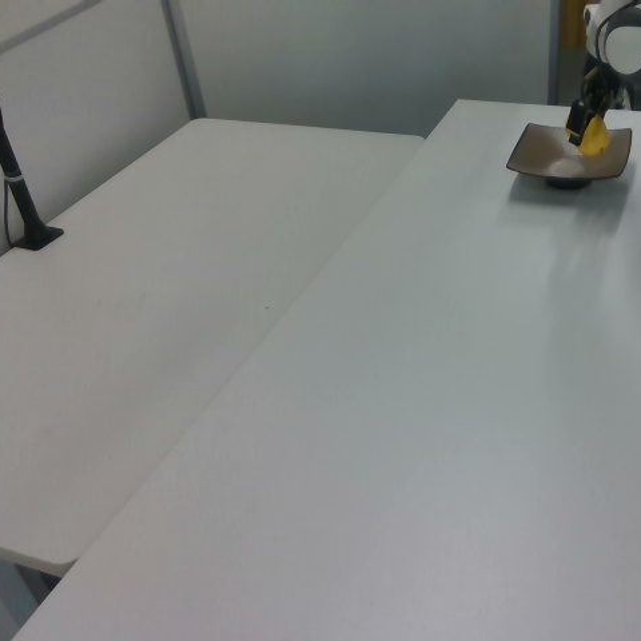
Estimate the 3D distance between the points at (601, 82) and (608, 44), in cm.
17.6
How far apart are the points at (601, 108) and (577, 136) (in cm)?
8.4
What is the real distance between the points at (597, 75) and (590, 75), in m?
0.01
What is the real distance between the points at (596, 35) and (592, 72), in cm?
6.9
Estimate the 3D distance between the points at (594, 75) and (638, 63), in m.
0.20
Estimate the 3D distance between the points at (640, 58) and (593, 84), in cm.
21.2
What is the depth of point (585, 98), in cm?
135.7
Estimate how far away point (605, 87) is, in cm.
133.7
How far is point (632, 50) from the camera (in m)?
1.13
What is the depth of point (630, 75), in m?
1.16
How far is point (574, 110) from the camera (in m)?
1.36
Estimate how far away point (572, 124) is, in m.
1.39
